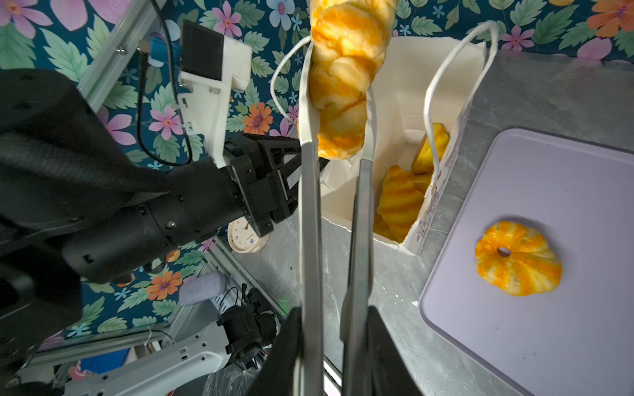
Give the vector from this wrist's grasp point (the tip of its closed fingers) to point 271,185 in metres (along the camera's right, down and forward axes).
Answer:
(-0.048, -0.055, 0.086)

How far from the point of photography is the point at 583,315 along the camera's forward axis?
32.6 cm

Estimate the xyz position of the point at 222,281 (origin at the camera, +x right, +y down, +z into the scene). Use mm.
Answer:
(-299, 232, 607)

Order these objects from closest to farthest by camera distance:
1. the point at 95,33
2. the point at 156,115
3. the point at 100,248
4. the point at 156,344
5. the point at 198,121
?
1. the point at 100,248
2. the point at 198,121
3. the point at 95,33
4. the point at 156,115
5. the point at 156,344

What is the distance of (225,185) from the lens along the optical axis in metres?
0.177

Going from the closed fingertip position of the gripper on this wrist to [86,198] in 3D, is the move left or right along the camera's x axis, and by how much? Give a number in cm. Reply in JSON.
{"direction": "left", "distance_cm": 12.6}

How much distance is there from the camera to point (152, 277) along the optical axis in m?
0.595

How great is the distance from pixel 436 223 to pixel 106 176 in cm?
46.7

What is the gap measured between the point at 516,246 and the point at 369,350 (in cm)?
39.7

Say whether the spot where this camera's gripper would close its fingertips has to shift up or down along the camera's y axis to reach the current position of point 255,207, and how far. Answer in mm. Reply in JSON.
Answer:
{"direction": "up", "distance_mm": 39}

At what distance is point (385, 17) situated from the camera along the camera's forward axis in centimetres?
12.8

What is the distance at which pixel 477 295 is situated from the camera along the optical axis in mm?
384

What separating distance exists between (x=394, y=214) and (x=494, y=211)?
193mm

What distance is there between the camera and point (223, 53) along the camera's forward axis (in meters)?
0.162

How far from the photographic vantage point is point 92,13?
35.1 cm

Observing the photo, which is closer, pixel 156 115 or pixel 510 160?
pixel 510 160

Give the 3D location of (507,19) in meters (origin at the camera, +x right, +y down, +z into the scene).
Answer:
(0.351, -0.323, 0.444)

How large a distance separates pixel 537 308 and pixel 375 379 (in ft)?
1.437

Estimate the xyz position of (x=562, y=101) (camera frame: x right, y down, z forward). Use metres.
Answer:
(0.425, -0.156, 0.409)

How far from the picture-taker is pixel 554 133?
40.2 centimetres

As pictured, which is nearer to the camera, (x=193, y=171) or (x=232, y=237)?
(x=193, y=171)

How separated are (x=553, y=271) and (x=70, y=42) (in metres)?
0.796

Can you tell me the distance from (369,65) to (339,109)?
30mm

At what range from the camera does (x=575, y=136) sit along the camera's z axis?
0.388 metres

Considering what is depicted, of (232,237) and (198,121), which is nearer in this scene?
(198,121)

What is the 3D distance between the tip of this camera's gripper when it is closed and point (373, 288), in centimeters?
40.1

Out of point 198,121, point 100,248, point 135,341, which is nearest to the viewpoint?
point 100,248
